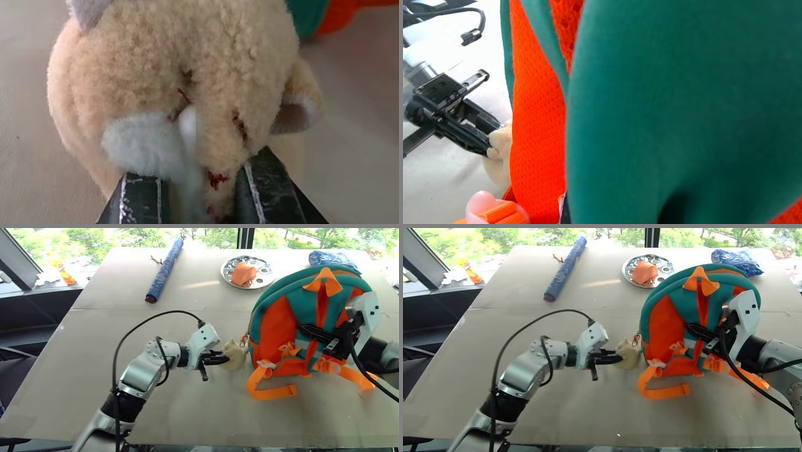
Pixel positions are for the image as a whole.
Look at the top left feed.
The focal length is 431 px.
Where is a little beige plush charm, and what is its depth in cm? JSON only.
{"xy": [181, 83], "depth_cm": 7.5}
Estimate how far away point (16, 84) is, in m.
0.13
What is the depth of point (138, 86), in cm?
7.4
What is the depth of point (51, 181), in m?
0.12
